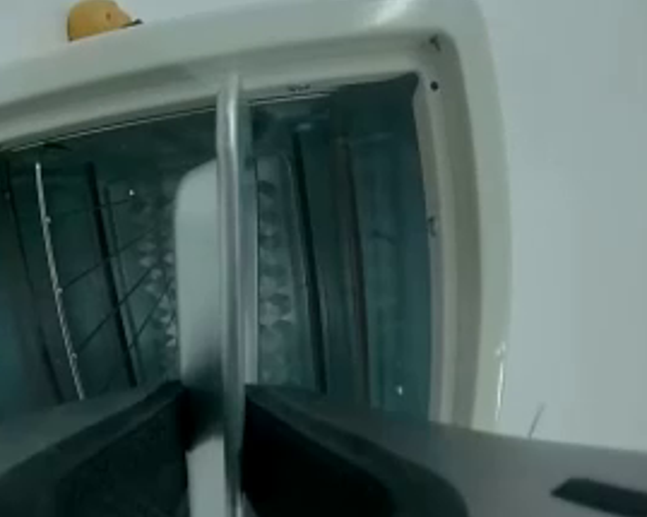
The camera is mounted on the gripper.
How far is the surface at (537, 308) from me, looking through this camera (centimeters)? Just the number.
68.7

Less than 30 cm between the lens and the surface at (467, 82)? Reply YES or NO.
YES

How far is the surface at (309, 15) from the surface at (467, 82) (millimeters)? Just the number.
58

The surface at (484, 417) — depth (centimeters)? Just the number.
15.3

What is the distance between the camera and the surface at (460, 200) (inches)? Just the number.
5.2

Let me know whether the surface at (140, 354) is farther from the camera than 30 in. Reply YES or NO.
NO

